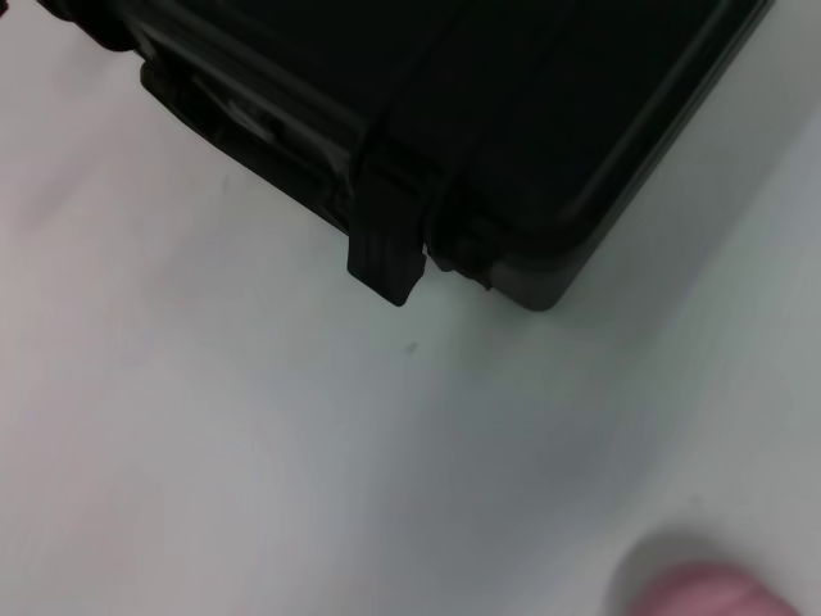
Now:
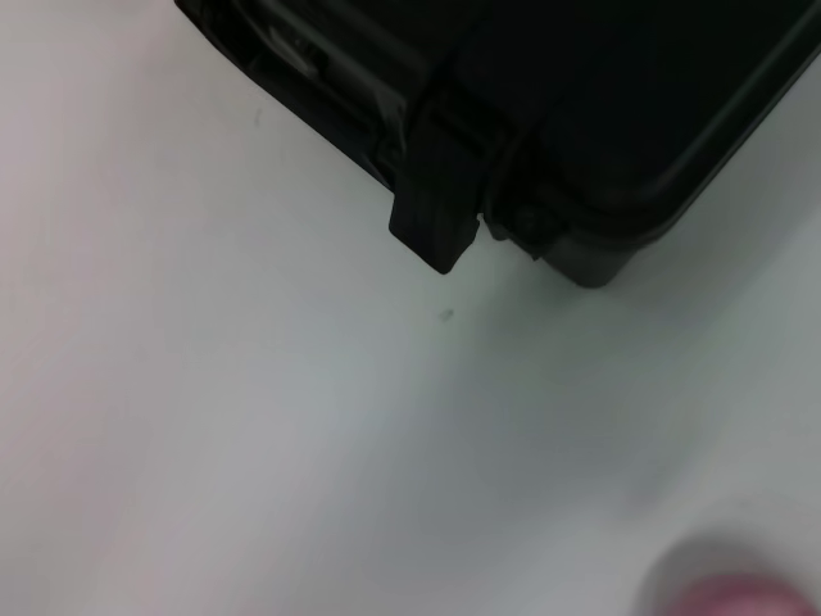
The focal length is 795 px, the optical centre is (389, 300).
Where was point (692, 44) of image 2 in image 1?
[588, 89]
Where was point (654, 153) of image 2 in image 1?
[566, 183]
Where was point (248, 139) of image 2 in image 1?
[217, 202]
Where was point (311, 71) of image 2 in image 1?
[269, 136]
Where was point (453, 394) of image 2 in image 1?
[423, 420]
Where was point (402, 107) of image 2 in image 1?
[347, 160]
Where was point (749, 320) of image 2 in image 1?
[685, 329]
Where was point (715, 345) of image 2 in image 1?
[656, 355]
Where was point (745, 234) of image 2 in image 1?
[673, 252]
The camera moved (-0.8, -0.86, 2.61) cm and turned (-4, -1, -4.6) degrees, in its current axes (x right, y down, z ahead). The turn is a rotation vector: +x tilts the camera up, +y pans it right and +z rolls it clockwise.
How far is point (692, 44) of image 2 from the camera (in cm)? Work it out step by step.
Match in image 1: (588, 89)
Lens distortion: small
Without the rotation = (588, 89) rotated by (4, 1, 4.6) degrees = (626, 45)
Parallax in x = 626 - 692 = -66 px
Pixels from centre = 626 - 389 = 237 px
Depth = (focal length * move right - pixels from centre * move ahead) / parallax = (795 * (-0.8) - 237 * 2.61) / (-66) = (-636 - 618.57) / (-66) = -1254.57 / (-66) = 19.0 cm
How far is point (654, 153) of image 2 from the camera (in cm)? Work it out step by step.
Match in image 1: (566, 183)
Lens distortion: small
Without the rotation = (566, 183) rotated by (4, 1, 4.6) degrees = (594, 141)
Parallax in x = 594 - 654 = -60 px
Pixels from centre = 594 - 389 = 205 px
Depth = (focal length * move right - pixels from centre * move ahead) / parallax = (795 * (-0.8) - 205 * 2.61) / (-60) = (-636 - 535.05) / (-60) = -1171.05 / (-60) = 19.5 cm
